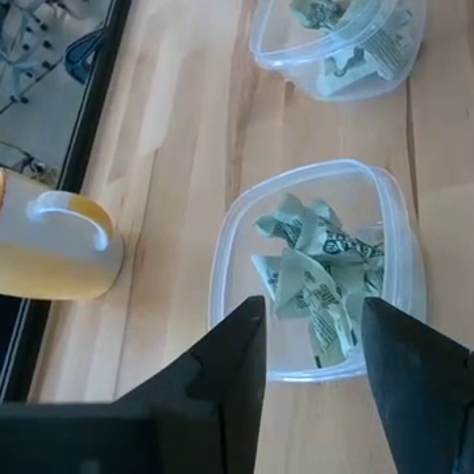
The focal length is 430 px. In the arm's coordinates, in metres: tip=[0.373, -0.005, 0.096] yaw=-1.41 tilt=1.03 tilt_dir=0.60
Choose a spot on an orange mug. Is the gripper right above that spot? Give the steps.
Orange mug: at (23, 250)
Going straight down, the gripper lands at: (430, 381)
Offset right in the image: about -0.227 m
Offset up in the image: about 0.099 m
Image right, in the arm's axes = (cos(yaw), sin(yaw)) = (cos(-1.41), sin(-1.41)) = (0.160, -0.987)
Image up, in the arm's axes = (-sin(yaw), cos(yaw)) = (0.987, 0.160)
Move = offset right * image right + offset up * image up = -0.227 * (0.160, -0.987) + 0.099 * (0.987, 0.160) = (0.061, 0.240) m
Target = tip + move = (0.373, -0.005) + (0.061, 0.240) = (0.434, 0.235) m
Distance to move = sqrt(0.061^2 + 0.240^2) = 0.248 m
Lined up (within 0.02 m)? 0.248 >= 0.02, so no
